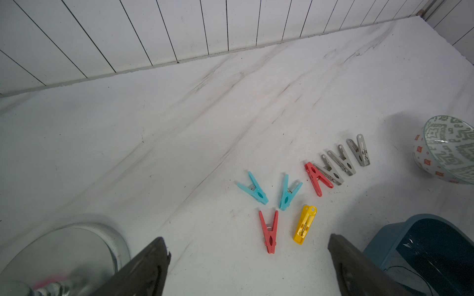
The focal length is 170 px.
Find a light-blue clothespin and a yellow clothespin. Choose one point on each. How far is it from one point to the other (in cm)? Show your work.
Light-blue clothespin: pixel (257, 193), depth ≈ 26.5 cm
Yellow clothespin: pixel (310, 211), depth ≈ 24.6 cm
Difference in the image plane ≈ 7.8 cm
Depth difference = 26.5 - 24.6 = 1.9 cm
Straight-line distance = sqrt(difference in the image plane^2 + depth difference^2) = sqrt(7.8^2 + 1.9^2) = 8.0 cm
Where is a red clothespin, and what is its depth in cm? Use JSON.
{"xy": [315, 175], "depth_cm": 28.3}
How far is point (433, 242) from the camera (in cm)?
24.8
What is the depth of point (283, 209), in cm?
26.1
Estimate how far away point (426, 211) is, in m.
0.28
